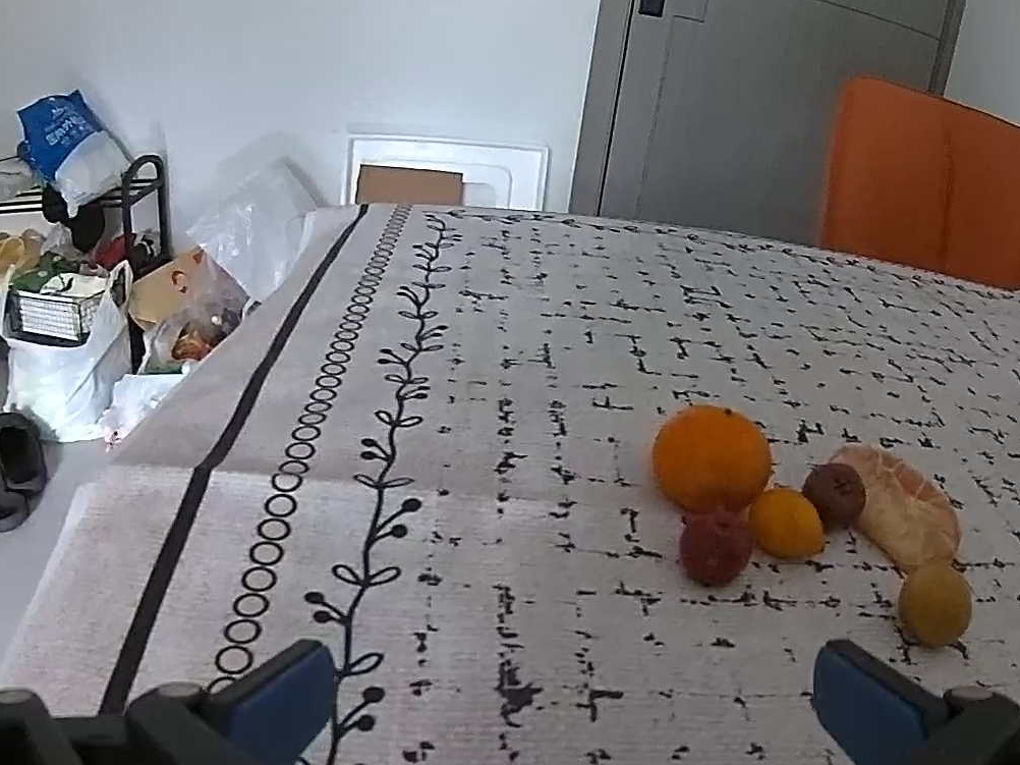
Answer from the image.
Query: What's the actual width across the red fruit at <716, 547>? Use a full sentence.
Result: The real-world width of the red fruit at <716, 547> is close to 2.4 cm.
Query: Give an estimate of the distance between the tablecloth at <546, 359> and the red fruit at <716, 547>. Use a full sentence.
Result: A string stretched from the tablecloth at <546, 359> to the red fruit at <716, 547> would measure 15.0 cm.
Query: At what distance from the camera does the tablecloth at <546, 359> appear? Use a full sentence.
Result: The distance between the lens and the tablecloth at <546, 359> is 35.6 cm.
Query: Which is closest to the camera between the yellow-brown fruit at <935, 603> and the brown fruit at <833, 494>? Use a full sentence.
Result: Of the yellow-brown fruit at <935, 603> and the brown fruit at <833, 494>, the lower depth value goes to the yellow-brown fruit.
Query: What is the direct line distance between the brown fruit at <833, 494> and the yellow-brown fruit at <935, 603>? Use a full sentence.
Result: Going straight from the brown fruit at <833, 494> to the yellow-brown fruit at <935, 603> covers 6.1 cm.
